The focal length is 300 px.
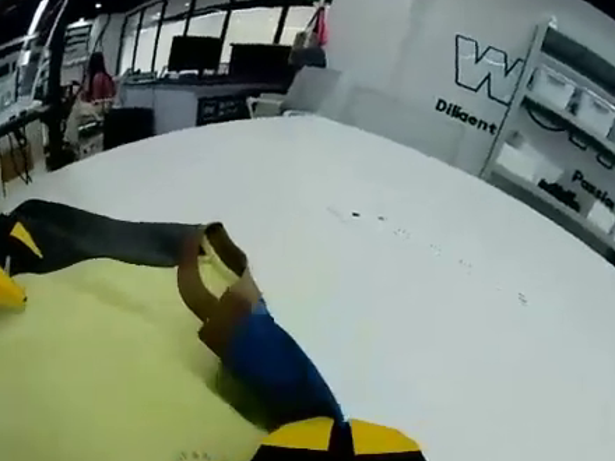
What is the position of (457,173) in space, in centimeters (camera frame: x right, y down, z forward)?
(40.9, -17.2, 73.9)

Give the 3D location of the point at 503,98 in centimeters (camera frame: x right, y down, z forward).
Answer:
(151.4, -116.0, 183.5)

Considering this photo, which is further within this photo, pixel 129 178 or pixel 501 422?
pixel 129 178

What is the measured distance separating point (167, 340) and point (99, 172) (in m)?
0.366

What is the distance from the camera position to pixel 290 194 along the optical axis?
38.0 cm

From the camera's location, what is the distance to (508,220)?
0.512 m

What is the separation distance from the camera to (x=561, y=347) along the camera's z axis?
0.695 ft

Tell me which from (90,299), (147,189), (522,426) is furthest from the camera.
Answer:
(147,189)

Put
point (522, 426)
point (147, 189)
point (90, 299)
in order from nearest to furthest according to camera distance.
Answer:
point (522, 426) < point (90, 299) < point (147, 189)

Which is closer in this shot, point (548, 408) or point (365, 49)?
point (548, 408)

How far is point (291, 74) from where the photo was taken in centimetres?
236.1

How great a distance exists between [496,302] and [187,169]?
43.7cm

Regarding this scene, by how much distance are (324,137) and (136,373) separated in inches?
26.44

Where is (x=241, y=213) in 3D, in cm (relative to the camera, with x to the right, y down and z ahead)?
(-7.3, -2.1, 32.0)

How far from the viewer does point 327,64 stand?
2291mm

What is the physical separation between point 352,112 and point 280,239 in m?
0.872

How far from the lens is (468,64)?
1.897 m

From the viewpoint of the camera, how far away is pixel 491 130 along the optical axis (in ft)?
6.521

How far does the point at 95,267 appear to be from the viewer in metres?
0.202

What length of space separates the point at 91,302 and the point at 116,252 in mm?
56

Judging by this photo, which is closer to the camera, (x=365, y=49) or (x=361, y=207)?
(x=361, y=207)

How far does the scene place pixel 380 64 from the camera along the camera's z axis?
6.828 feet

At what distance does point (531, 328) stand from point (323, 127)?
746mm
